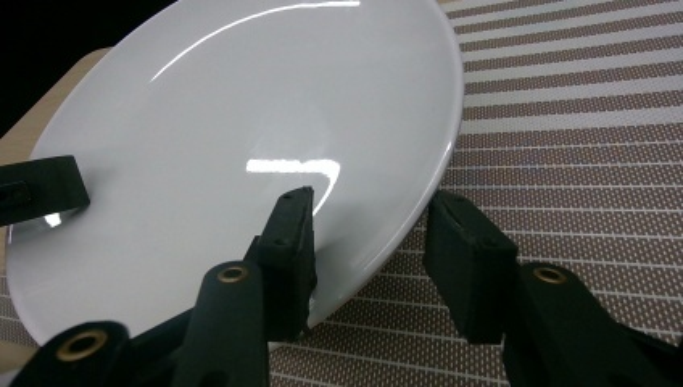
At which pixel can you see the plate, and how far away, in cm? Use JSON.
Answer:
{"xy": [242, 121], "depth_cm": 16.6}

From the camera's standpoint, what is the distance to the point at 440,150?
0.294 ft

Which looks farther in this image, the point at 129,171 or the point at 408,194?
the point at 129,171

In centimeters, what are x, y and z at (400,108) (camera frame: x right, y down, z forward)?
(1.9, -2.7, 11.1)

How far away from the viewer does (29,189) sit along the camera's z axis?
0.138 m

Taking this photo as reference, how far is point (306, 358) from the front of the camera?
15.7cm

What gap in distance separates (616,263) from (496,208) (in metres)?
0.051

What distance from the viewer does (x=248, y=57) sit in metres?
0.178

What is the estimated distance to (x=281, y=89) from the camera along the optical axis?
16.4cm

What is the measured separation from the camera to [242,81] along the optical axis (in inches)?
6.87

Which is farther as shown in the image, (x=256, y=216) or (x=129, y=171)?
(x=129, y=171)

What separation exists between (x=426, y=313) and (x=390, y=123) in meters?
0.088

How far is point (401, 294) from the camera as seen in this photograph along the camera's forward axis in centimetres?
16.1

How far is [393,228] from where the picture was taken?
8.8 cm

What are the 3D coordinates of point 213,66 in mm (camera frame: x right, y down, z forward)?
(-67, -67, 183)

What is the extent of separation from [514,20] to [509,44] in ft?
0.094

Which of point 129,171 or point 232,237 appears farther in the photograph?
point 129,171

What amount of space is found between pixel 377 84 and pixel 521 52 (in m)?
0.157
